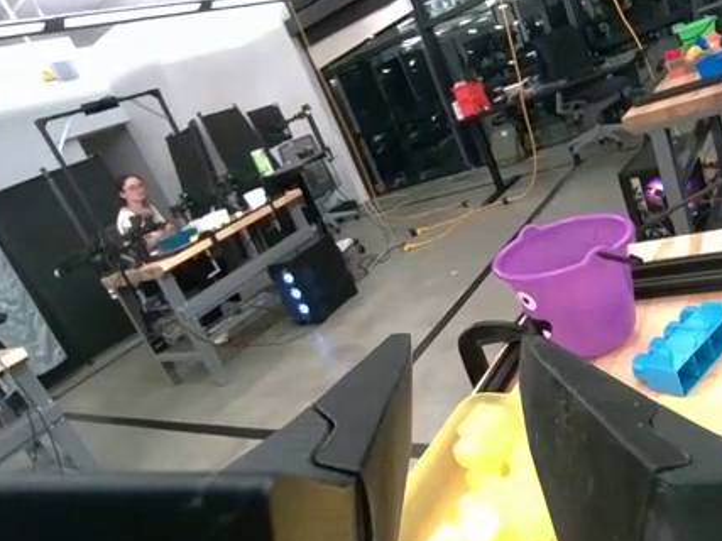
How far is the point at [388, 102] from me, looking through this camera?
roughly 5.79 m
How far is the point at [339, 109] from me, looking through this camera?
roughly 6.05 m
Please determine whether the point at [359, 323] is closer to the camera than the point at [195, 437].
no
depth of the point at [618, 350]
roughly 0.61 m
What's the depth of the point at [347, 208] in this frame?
roughly 5.85 m
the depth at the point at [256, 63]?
roughly 5.75 m
